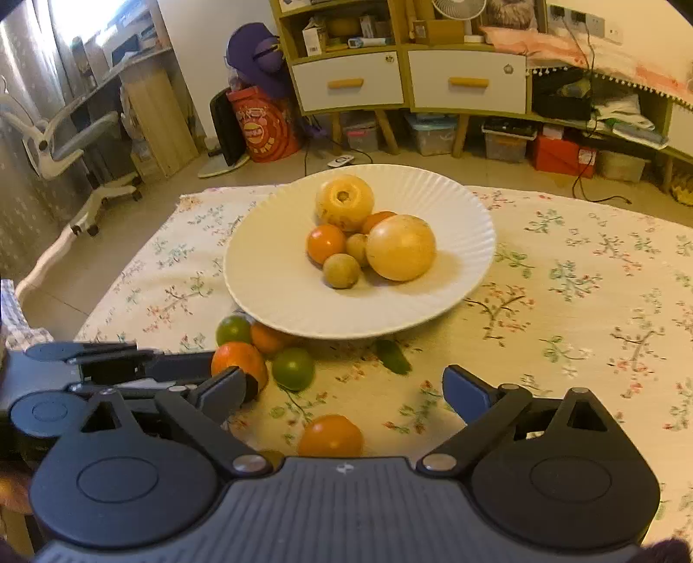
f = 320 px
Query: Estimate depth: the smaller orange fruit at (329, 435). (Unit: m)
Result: That's 0.157 m.
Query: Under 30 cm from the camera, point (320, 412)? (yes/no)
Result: Yes
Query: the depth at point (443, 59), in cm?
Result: Depth: 72.4 cm.
